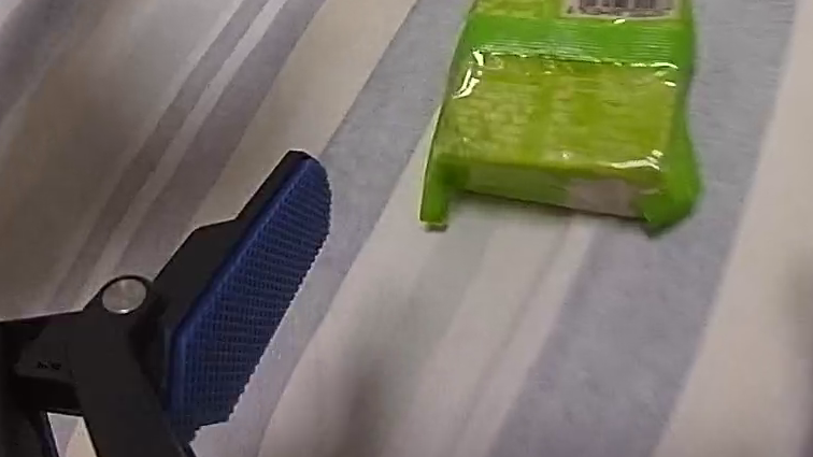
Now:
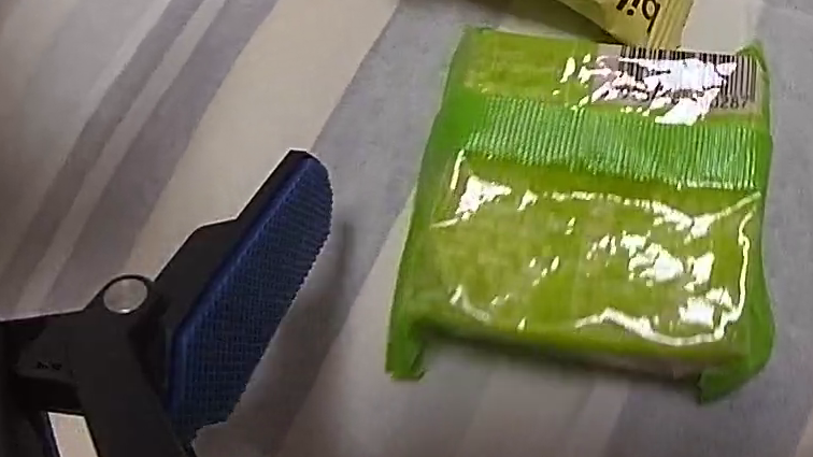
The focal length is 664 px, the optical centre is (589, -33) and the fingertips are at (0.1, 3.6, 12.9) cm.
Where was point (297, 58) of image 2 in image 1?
[354, 21]
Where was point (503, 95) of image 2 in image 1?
[503, 15]
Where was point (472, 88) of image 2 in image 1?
[482, 16]
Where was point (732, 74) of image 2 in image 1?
out of view
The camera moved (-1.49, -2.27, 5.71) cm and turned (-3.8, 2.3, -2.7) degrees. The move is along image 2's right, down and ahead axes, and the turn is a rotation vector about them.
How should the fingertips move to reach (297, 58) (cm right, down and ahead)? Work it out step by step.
In image 1: (354, 21)
Lens distortion: large, but it has little effect on this depth
Corrected for the turn = (354, 21) rotated by (3.8, -2.3, 2.7) degrees = (323, -35)
Disparity in y = -35 - 58 = -93 px
Pixels from centre = -35 - (-33) = -2 px
Depth = (focal length · move down - pixels from centre · move ahead) / disparity = (664 · (-2.27) - (-2) · 5.71) / (-93) = (-1507.28 - (-11.42)) / (-93) = -1495.86 / (-93) = 16.1 cm
Right of the camera ≈ -7.7 cm
Down from the camera ≈ 2.4 cm
Offset = (right, down, depth) - fingertips = (-7.7, 2.4, 16.1) - (0.1, 3.6, 12.9) = (-7.8, -1.2, 3.2) cm
Would the fingertips close on that exact spot? no
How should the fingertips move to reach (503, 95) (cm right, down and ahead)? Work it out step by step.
In image 1: (503, 15)
Lens distortion: small
Corrected for the turn = (503, 15) rotated by (3.8, -2.3, 2.7) degrees = (475, -34)
Disparity in y = -34 - 95 = -129 px
Pixels from centre = -34 - (-33) = -1 px
Depth = (focal length · move down - pixels from centre · move ahead) / disparity = (664 · (-2.27) - (-1) · 5.71) / (-129) = (-1507.28 - (-5.71)) / (-129) = -1501.57 / (-129) = 11.6 cm
Right of the camera = (x - centre x) · depth / focal length = (503 - 589) · 11.6 / 664 = -1.5 cm
Down from the camera = (y - centre y) · depth / focal length = (95 - (-33)) · 11.6 / 664 = 2.2 cm
Offset = (right, down, depth) - fingertips = (-1.5, 2.2, 11.6) - (0.1, 3.6, 12.9) = (-1.6, -1.4, -1.3) cm
Would the fingertips close on that exact spot? maybe
